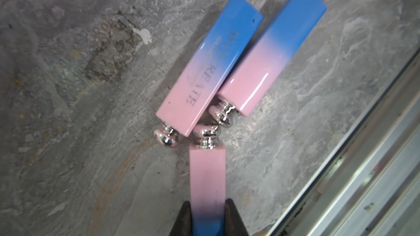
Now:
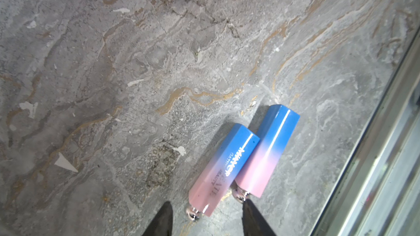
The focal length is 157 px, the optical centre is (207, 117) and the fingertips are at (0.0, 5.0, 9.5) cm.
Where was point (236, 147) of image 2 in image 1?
[227, 25]
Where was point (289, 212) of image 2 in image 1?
[279, 159]
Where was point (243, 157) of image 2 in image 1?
[236, 44]
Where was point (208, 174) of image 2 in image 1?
[182, 72]
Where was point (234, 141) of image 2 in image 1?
[224, 15]
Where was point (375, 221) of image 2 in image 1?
[380, 194]
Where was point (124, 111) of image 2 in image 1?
out of view
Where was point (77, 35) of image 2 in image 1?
out of view
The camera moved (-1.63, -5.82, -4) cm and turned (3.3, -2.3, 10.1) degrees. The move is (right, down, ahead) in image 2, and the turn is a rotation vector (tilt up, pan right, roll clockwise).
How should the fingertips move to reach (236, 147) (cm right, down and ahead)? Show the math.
In image 1: (227, 25)
Lens distortion: small
With the camera's turn undone = (227, 25) rotated by (-3.3, 2.3, -10.1) degrees = (217, 34)
Shift in y = 34 - 147 = -113 px
Pixels from centre = 34 - 117 = -83 px
Depth = (focal length * move down - pixels from centre * move ahead) / shift = (157 * (-5.82) - (-83) * (-4)) / (-113) = (-913.74 - 332) / (-113) = -1245.74 / (-113) = 11.0 cm
Right of the camera = (x - centre x) * depth / focal length = (236 - 207) * 11.0 / 157 = 2.0 cm
Down from the camera = (y - centre y) * depth / focal length = (147 - 117) * 11.0 / 157 = 2.1 cm
Offset = (right, down, depth) - fingertips = (2.0, 2.1, 11.0) - (0.0, 5.0, 9.5) = (2.0, -2.9, 1.5) cm
If I closed now, would that point be between the fingertips? no
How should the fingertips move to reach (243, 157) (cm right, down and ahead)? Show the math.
In image 1: (236, 44)
Lens distortion: small
With the camera's turn undone = (236, 44) rotated by (-3.3, 2.3, -10.1) degrees = (229, 50)
Shift in y = 50 - 157 = -107 px
Pixels from centre = 50 - 117 = -67 px
Depth = (focal length * move down - pixels from centre * move ahead) / shift = (157 * (-5.82) - (-67) * (-4)) / (-107) = (-913.74 - 268) / (-107) = -1181.74 / (-107) = 11.0 cm
Right of the camera: about 2.5 cm
Down from the camera: about 2.6 cm
Offset = (right, down, depth) - fingertips = (2.5, 2.6, 11.0) - (0.0, 5.0, 9.5) = (2.5, -2.4, 1.5) cm
If I closed now, would that point be between the fingertips? no
